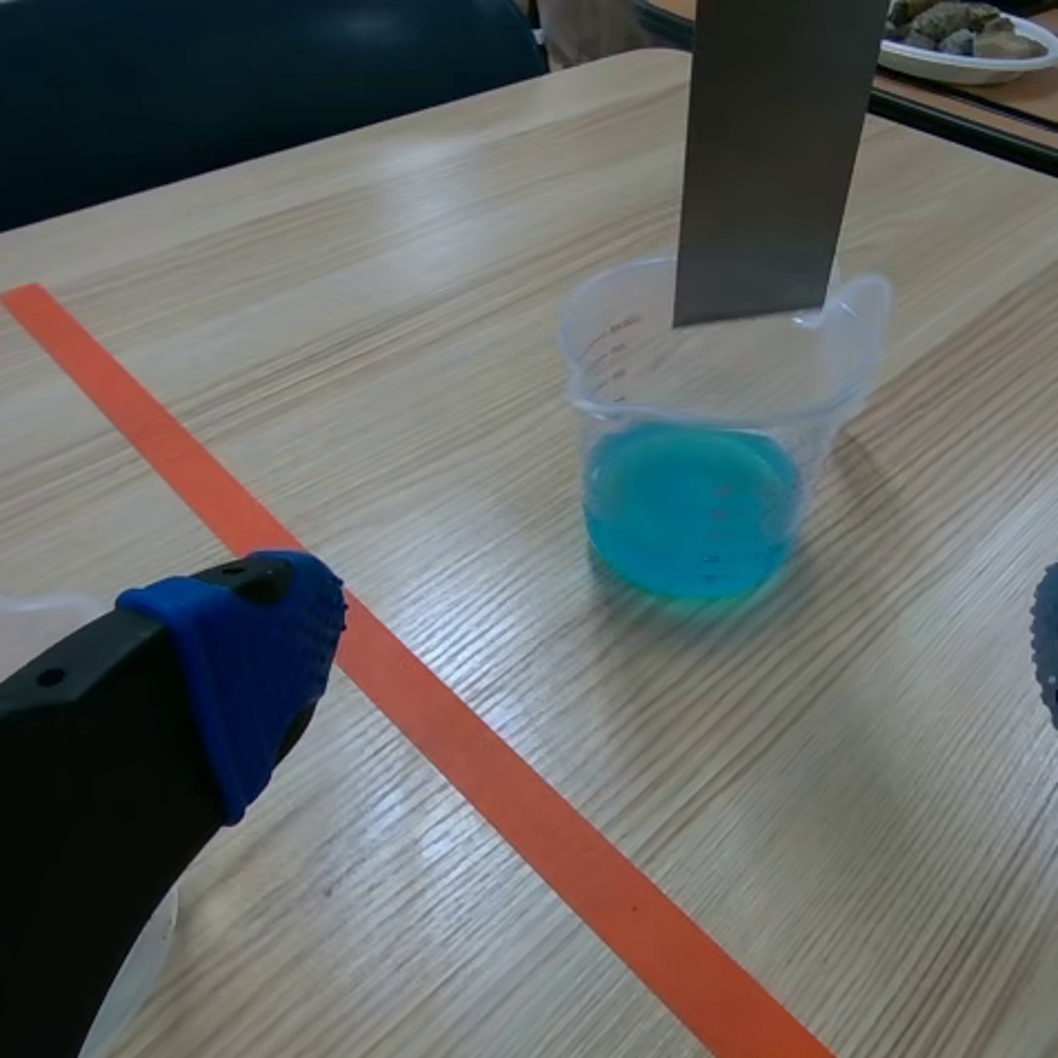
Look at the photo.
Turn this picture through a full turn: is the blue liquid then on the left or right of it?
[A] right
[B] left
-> A
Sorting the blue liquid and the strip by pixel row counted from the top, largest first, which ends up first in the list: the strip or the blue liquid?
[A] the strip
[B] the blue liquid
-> A
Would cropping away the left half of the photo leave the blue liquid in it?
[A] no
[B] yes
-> B
